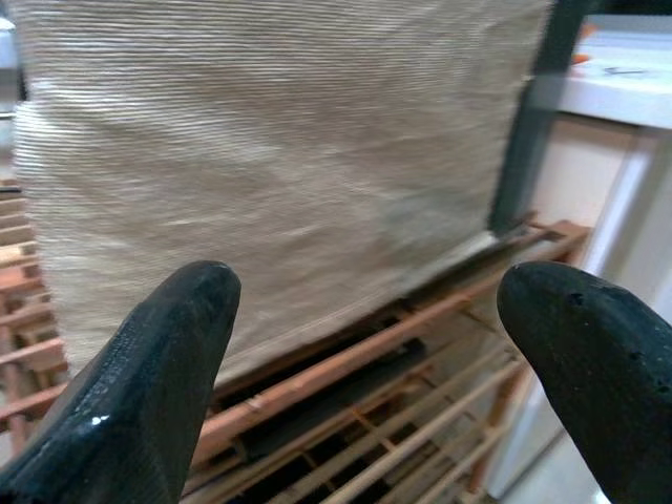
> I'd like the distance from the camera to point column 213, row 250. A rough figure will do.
From where the picture was taken, point column 213, row 250 is about 22 cm away.
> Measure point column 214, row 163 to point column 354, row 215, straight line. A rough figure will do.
The actual distance between point column 214, row 163 and point column 354, row 215 is close to 10 cm.
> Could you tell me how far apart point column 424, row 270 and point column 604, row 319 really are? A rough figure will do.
The direct distance between point column 424, row 270 and point column 604, row 319 works out to 29 cm.
